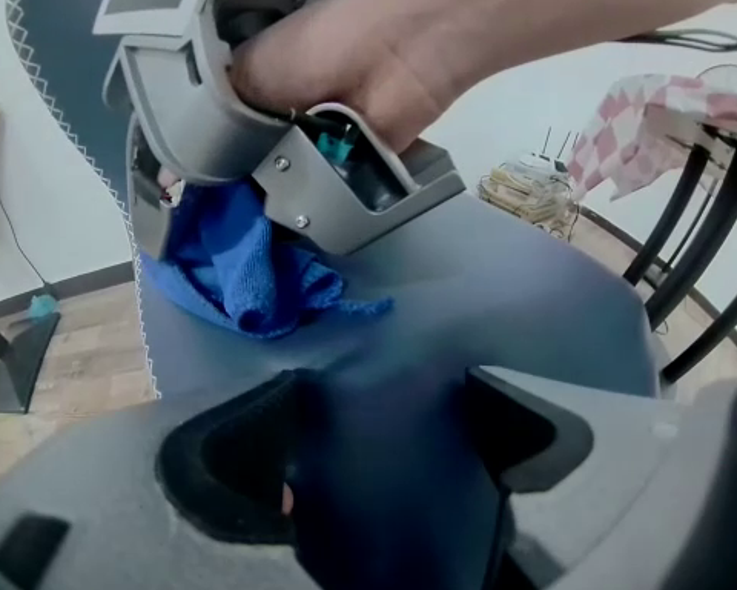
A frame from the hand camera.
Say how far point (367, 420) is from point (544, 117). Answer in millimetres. 1546 millimetres
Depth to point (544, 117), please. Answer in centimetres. 81.8 centimetres
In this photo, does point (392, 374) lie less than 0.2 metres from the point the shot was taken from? Yes
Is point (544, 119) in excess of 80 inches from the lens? No
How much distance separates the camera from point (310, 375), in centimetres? 11.7 centimetres
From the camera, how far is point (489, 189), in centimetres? 92.5 centimetres
